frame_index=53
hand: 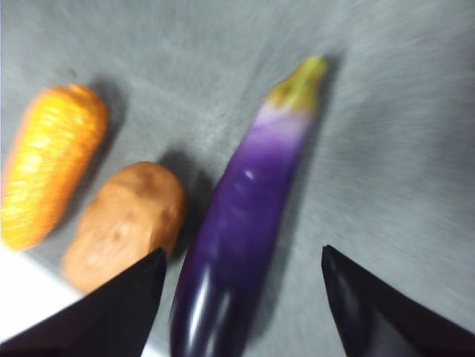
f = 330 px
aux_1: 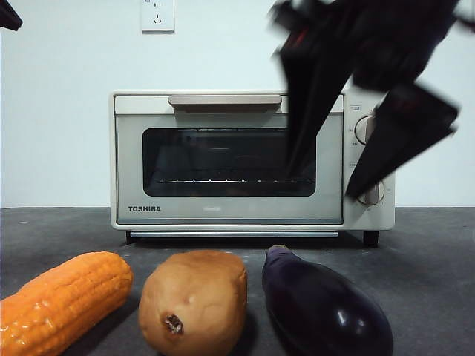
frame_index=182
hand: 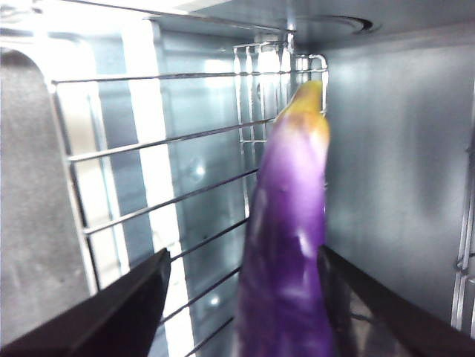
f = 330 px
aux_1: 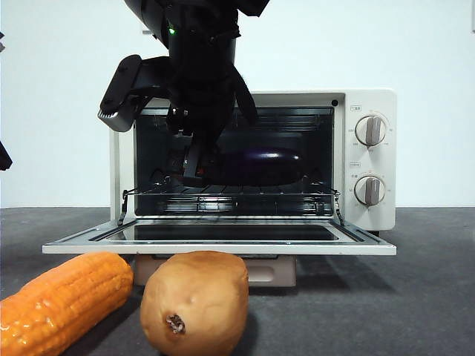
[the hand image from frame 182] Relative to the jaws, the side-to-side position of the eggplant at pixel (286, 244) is 0.015 metres to the right.
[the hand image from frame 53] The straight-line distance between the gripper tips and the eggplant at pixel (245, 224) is 0.053 metres.
